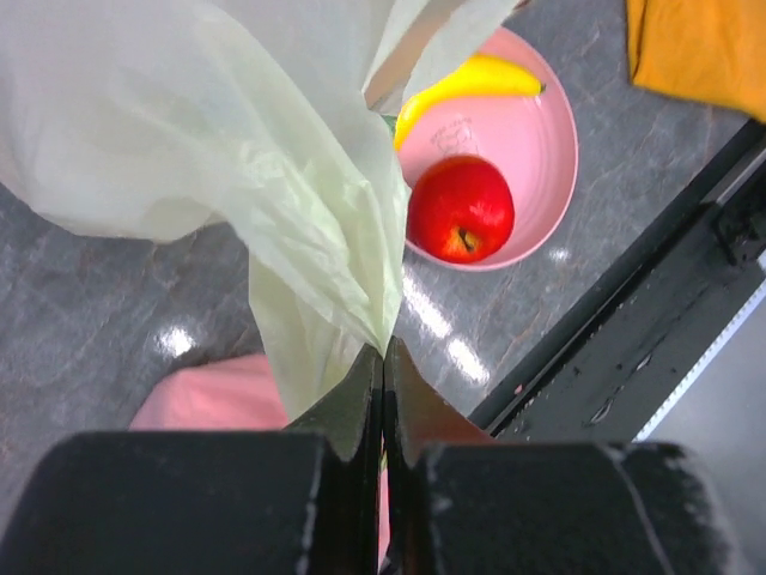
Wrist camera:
When the pink plate @ (524, 134) and the plastic bag @ (269, 156) are compared, the object closer to the robot's fingertips is the plastic bag.
The plastic bag @ (269, 156) lies, in relation to the yellow banana @ (485, 74), on the left side of it in the image.
the plastic bag @ (269, 156) is the destination; in depth from the camera, the yellow banana @ (485, 74) goes closer
